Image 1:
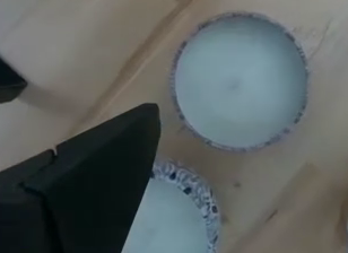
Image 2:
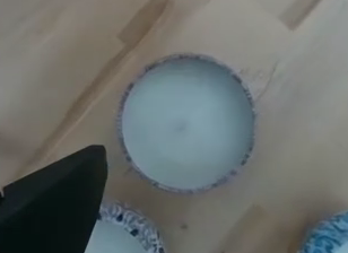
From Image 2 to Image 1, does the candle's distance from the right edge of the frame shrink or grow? shrink
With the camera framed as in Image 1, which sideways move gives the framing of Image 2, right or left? right
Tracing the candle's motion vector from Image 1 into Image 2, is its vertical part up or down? down
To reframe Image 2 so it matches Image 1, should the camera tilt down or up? down
